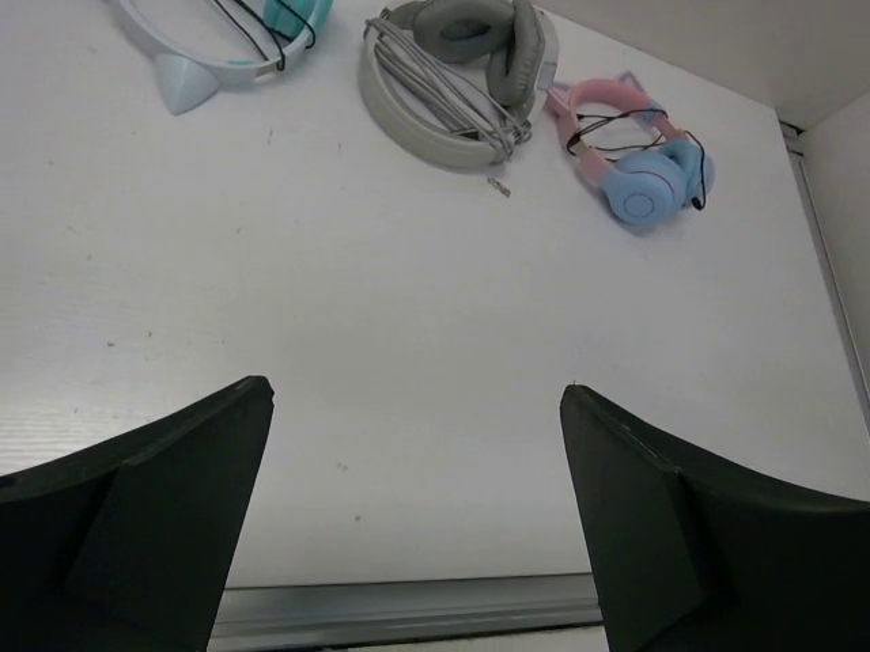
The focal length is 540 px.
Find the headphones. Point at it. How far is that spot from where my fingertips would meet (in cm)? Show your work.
Where the fingertips would meet: at (413, 390), depth ≈ 14.9 cm
Headphones: at (647, 184), depth ≈ 57.6 cm
Ahead = object depth - fingertip depth = 57.6 - 14.9 = 42.7 cm
Right of the fingertips ≈ 23.7 cm
Down from the fingertips ≈ -17.6 cm
Total distance = sqrt(ahead^2 + right^2 + down^2) = sqrt(42.7^2 + 23.7^2 + (-17.6)^2) = 51.9 cm
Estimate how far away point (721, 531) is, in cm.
6.8
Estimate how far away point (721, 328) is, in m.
0.651
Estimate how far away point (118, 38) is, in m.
0.451
